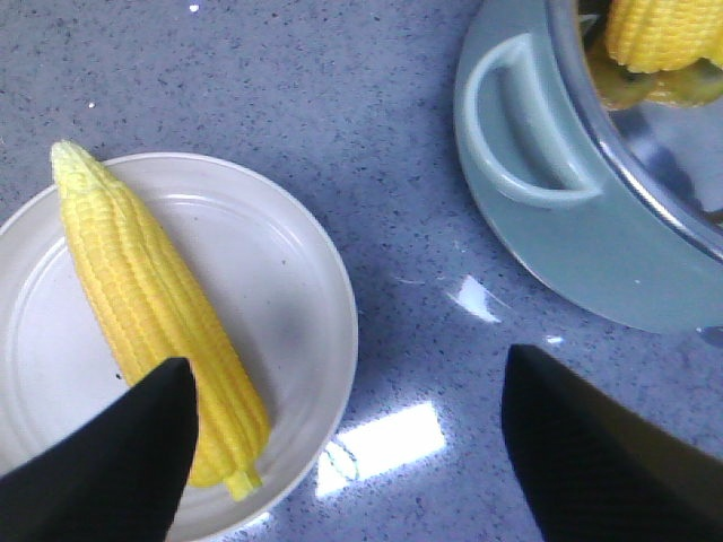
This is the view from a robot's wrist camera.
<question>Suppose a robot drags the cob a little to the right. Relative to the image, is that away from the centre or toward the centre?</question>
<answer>toward the centre</answer>
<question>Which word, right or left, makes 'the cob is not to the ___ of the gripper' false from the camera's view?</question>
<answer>left</answer>
